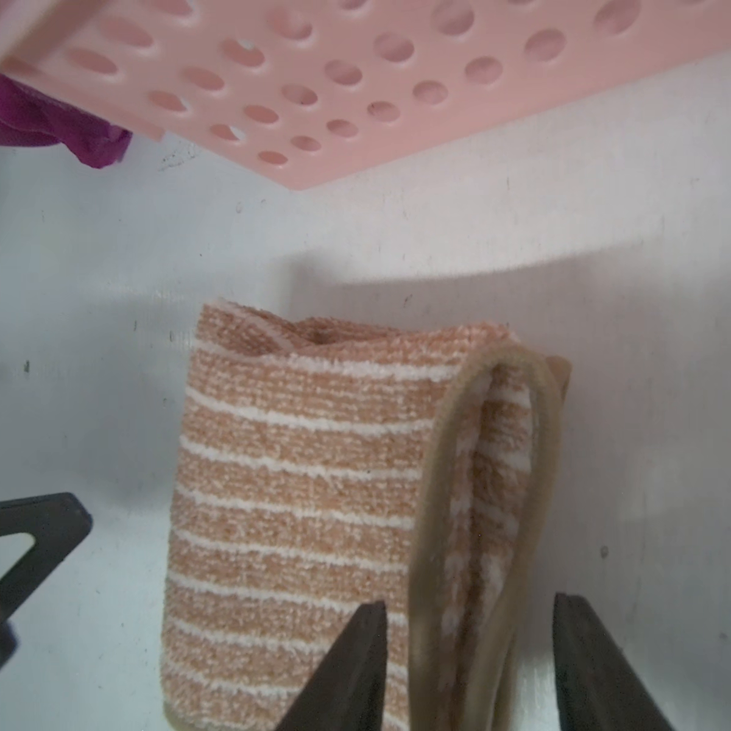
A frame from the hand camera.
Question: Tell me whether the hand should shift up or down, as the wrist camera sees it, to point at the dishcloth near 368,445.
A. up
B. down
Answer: A. up

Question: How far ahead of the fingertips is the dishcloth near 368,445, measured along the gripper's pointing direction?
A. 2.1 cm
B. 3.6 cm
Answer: A. 2.1 cm

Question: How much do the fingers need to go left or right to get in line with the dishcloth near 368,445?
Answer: Left by 1.9 cm

